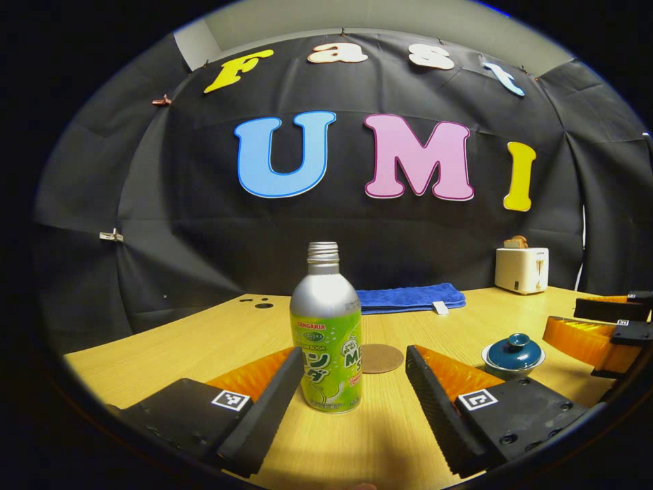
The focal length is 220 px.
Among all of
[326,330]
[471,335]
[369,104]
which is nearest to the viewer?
[326,330]

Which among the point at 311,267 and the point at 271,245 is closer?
the point at 311,267

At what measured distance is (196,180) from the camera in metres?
0.56

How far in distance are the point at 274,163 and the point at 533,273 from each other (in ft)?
2.72

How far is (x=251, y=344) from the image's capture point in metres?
0.32

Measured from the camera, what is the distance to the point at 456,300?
0.47m

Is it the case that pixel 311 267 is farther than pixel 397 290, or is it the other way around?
pixel 397 290

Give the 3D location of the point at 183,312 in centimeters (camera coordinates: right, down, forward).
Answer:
(-48.8, 24.8, 58.1)

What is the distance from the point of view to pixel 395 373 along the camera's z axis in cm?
22.0

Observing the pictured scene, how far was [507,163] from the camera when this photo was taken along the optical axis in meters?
0.48

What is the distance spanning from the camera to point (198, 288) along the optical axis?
2.003ft

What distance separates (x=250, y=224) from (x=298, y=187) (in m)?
0.18

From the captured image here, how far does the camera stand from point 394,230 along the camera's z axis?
571mm

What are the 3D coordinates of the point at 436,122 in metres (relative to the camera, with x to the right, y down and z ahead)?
(0.305, -0.412, 0.480)

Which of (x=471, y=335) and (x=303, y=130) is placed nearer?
(x=471, y=335)

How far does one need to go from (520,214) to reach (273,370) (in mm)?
845

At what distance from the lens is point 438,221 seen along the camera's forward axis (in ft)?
1.82

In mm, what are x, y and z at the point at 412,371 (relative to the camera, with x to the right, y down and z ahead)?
(54, 96, 113)

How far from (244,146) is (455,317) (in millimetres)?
732

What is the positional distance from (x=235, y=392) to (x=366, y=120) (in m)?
0.64

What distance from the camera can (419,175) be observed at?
518 millimetres

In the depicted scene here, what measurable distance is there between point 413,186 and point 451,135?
230 mm

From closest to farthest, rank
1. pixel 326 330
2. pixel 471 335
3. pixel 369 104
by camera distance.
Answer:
pixel 326 330, pixel 471 335, pixel 369 104
